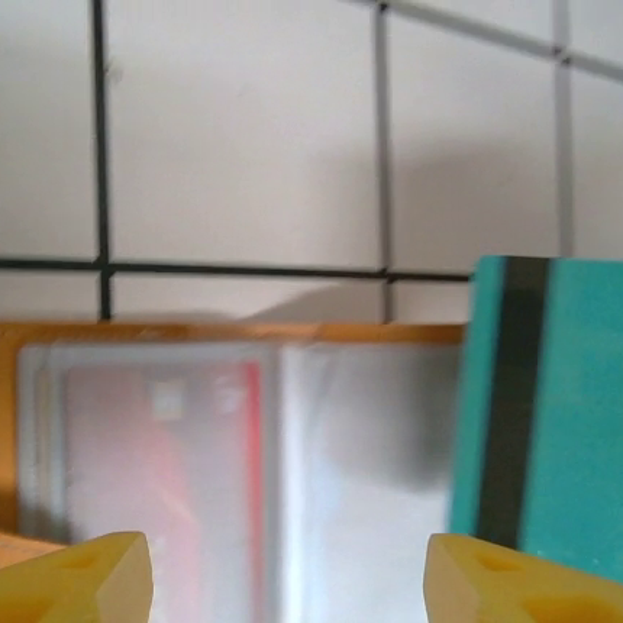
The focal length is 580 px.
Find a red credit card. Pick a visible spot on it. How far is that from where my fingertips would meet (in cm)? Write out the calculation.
Where the fingertips would meet: pixel (288, 559), depth ≈ 9.4 cm
Red credit card: pixel (161, 438), depth ≈ 15.6 cm
Ahead = object depth − fingertip depth = 15.6 − 9.4 = 6.2 cm
Right of the fingertips ≈ -3.4 cm
Down from the fingertips ≈ -1.0 cm
Straight-line distance = √(ahead² + right² + down²) = √(6.2² + (-3.4)² + (-1.0)²) = 7.1 cm
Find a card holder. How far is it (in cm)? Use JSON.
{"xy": [284, 449], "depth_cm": 17.7}
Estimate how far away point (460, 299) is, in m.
0.223
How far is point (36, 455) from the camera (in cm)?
14.4
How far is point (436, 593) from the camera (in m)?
0.088
